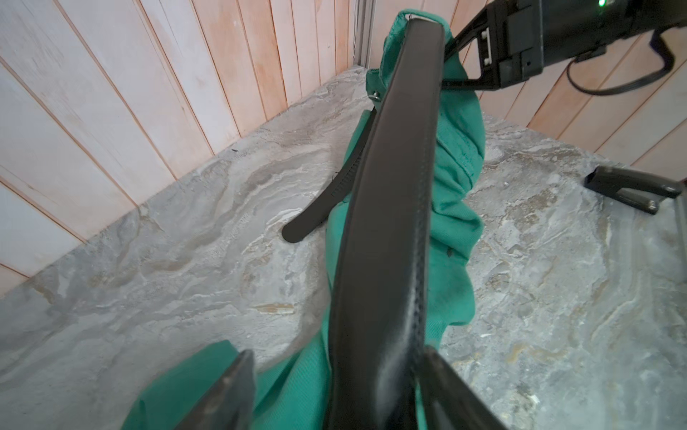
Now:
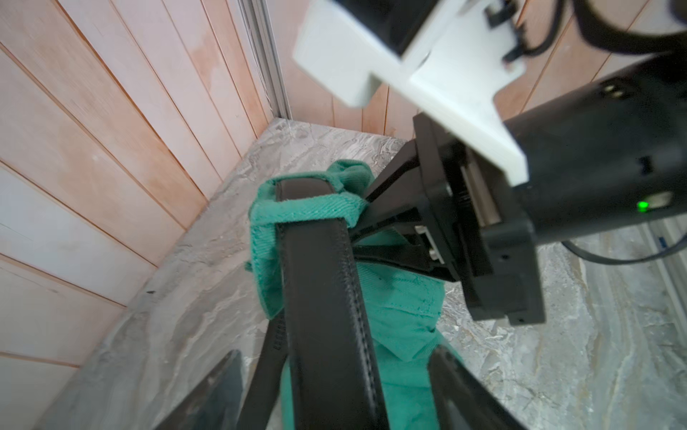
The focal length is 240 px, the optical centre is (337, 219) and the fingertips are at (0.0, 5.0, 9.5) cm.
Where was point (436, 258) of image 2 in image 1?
[488, 62]
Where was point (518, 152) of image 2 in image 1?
out of view
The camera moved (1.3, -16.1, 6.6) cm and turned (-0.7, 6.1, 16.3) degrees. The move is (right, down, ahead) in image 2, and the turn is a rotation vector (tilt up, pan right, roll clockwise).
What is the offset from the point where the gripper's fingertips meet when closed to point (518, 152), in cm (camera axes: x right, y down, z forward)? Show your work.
Match in image 1: out of view, so can't triangulate
Estimated depth ≈ 8.1 cm
Right of the camera ≈ 6.1 cm
Down from the camera ≈ -2.1 cm
Offset = (right, down, depth) - fingertips = (6.1, -2.1, 8.1) - (0.0, 5.0, 9.5) = (6.1, -7.1, -1.4) cm
Between the fingers? no
